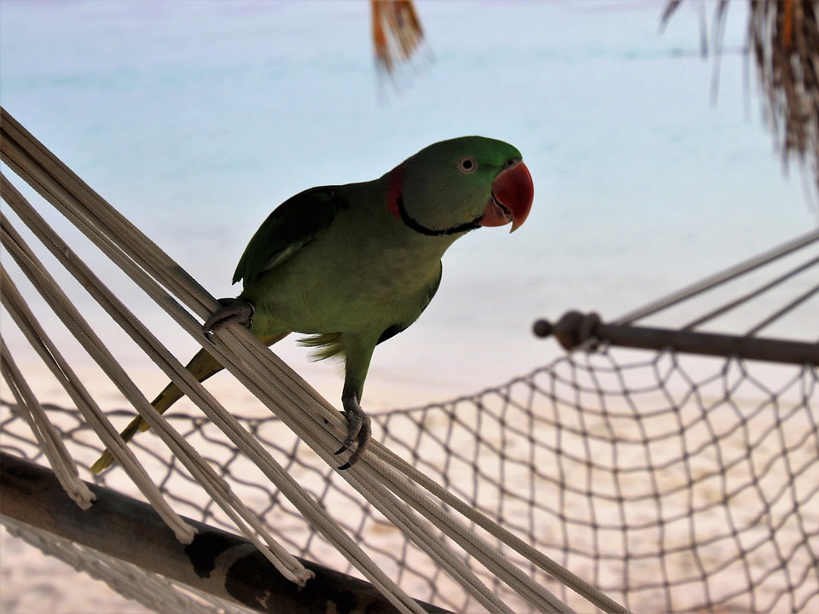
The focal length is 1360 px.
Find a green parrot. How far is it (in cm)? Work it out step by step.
Location: (363, 261)
Opposite edges: (90, 467), (517, 150)
Span in pixels = sqrt((517 - 90)**2 + (467 - 150)**2) = 532 px
Physical span ~ 27.0 cm
Distance = focal length * physical span / span in pixels = 1360 * 27.0 / 532 = 69.0 cm
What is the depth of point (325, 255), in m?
0.69
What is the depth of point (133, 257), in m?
0.64
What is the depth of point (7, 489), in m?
0.83
